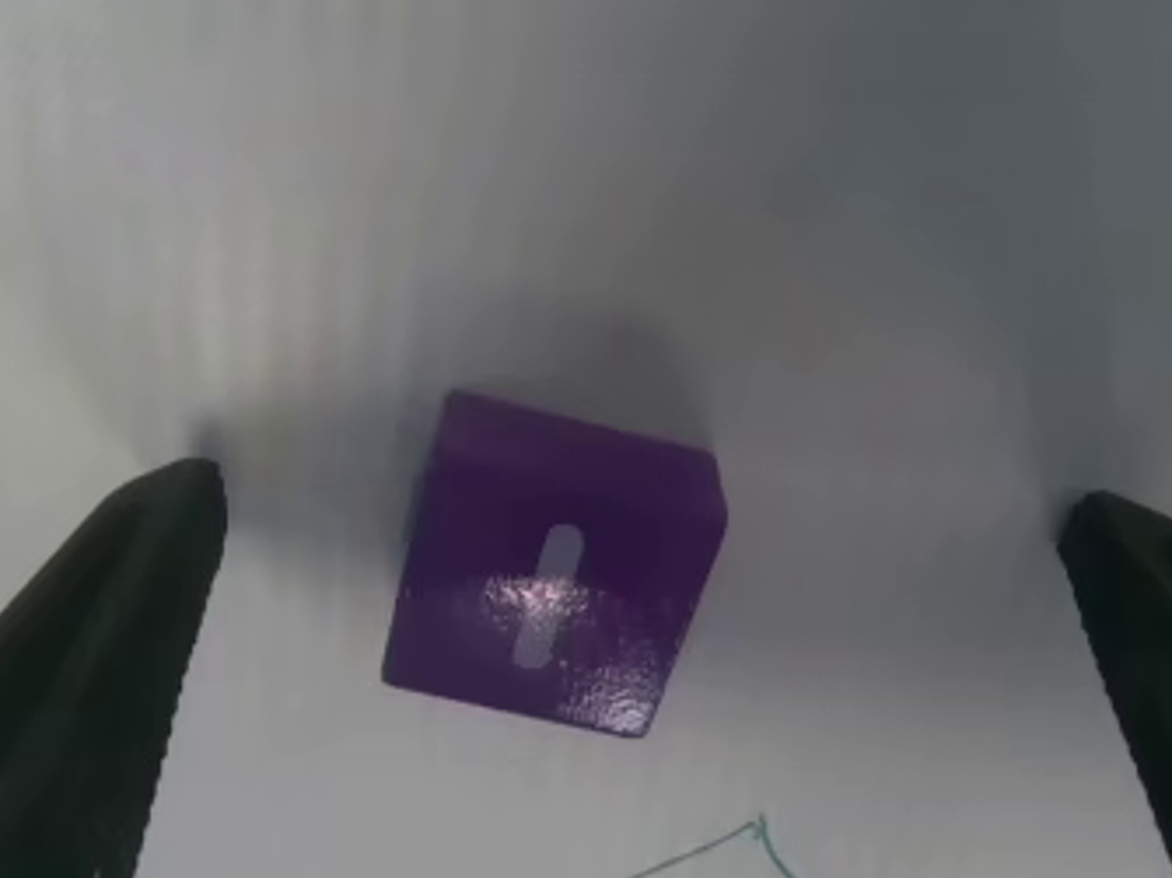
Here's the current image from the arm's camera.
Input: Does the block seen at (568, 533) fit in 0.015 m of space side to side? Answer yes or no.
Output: no
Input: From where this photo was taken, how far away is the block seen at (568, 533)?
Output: It's roughly 11.1 cm from the lens.
